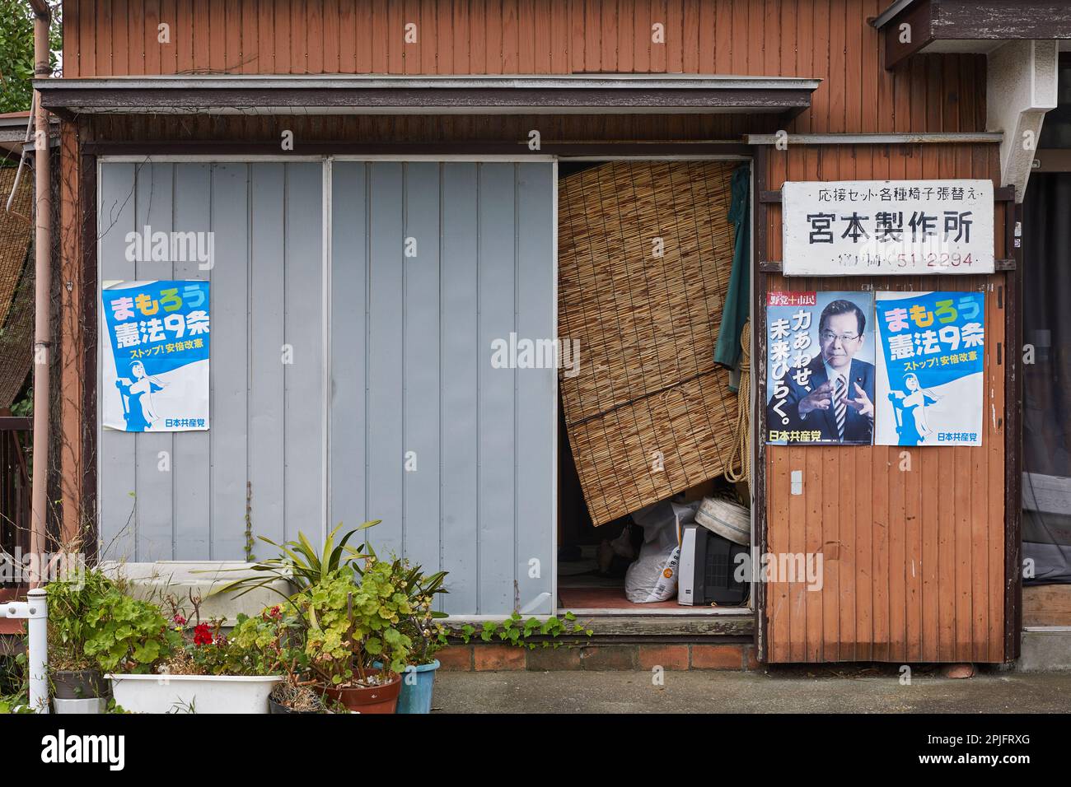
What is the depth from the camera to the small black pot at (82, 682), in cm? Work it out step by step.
Opposite edges: (52, 685), (107, 683)
Real span across the view ~ 28.0 cm
Span in the image = sqrt((107 - 52)**2 + (685 - 683)**2) = 55 px
Focal length ~ 1040 px
Depth = focal length * real span / span in the image = 1040 * 28.0 / 55 = 529.5 cm
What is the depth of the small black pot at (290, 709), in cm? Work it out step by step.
Opposite edges: (268, 699), (317, 711)
Real span across the view ~ 24.8 cm
Span in the image = sqrt((317 - 268)**2 + (711 - 699)**2) = 50 px
Depth = focal length * real span / span in the image = 1040 * 24.8 / 50 = 515.8 cm
